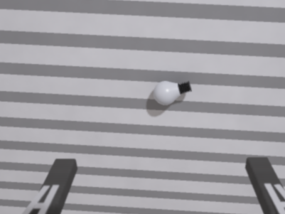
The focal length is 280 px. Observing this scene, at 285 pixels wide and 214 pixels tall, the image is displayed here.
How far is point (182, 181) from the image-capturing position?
1.174 feet

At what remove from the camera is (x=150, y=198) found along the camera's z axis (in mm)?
377

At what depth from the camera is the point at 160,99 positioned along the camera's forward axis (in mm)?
278

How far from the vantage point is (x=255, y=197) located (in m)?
0.361

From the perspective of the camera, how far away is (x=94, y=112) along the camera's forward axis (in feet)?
1.050

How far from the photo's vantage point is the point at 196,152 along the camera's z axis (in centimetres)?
33.4

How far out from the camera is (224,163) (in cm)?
33.8

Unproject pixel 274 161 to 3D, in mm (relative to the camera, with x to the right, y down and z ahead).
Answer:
(158, 66, 331)

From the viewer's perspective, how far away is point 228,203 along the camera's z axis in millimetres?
369

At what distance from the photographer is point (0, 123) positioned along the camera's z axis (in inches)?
13.33
